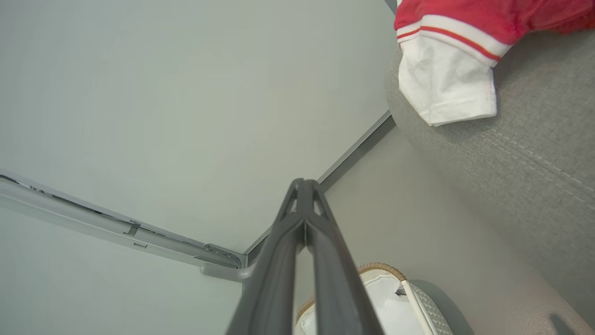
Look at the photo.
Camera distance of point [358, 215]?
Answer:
around 66.5 cm
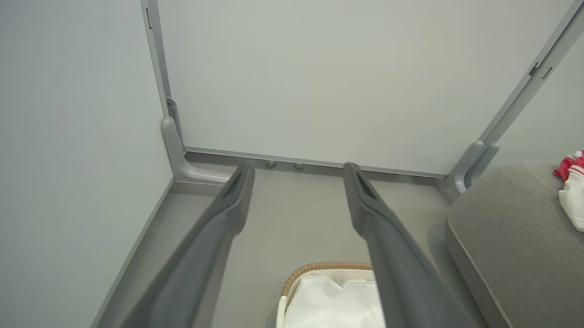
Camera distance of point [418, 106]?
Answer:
around 62.5 cm
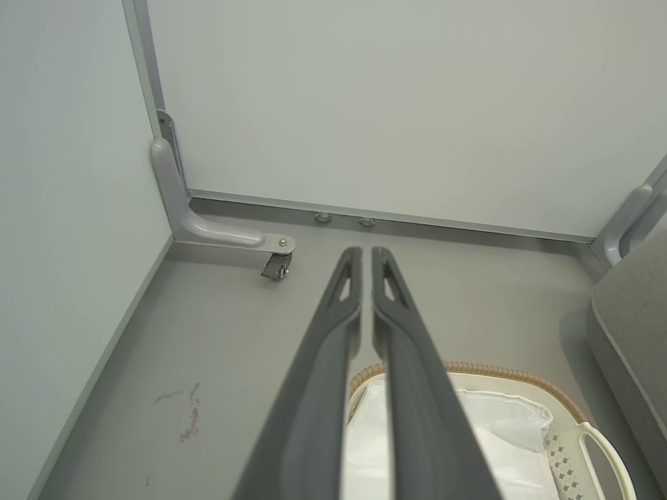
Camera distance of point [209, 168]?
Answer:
around 64.9 cm
